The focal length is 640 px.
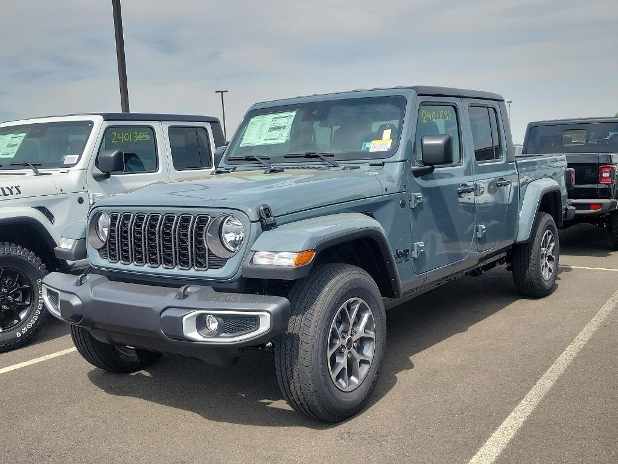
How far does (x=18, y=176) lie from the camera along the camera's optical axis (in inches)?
236

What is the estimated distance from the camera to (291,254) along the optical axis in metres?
3.25

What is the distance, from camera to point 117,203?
385cm

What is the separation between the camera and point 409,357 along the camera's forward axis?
4.82m

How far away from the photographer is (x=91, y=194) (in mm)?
6242

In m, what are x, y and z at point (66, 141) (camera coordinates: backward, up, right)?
(-6.52, 0.92, -2.46)

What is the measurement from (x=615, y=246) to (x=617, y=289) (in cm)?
293

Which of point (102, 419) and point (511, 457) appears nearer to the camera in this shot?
point (511, 457)

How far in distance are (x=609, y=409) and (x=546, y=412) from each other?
0.38 meters

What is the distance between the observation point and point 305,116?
16.2 ft

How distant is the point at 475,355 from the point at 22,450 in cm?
311

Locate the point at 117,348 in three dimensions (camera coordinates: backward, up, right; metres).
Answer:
(-4.55, -0.83, -1.35)

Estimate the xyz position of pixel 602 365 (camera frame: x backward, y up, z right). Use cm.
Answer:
(-451, -93, 206)

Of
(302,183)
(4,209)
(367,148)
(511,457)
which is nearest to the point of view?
(511,457)

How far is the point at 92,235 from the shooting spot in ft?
13.1

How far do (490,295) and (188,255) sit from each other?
165 inches

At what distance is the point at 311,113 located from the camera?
4934mm

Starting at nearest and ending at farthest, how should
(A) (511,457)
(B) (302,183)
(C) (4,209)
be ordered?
(A) (511,457), (B) (302,183), (C) (4,209)

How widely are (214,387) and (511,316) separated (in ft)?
9.61

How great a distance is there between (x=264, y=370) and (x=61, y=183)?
2805mm

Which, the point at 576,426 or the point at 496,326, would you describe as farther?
the point at 496,326

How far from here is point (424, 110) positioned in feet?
15.7

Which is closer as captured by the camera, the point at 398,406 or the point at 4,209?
the point at 398,406
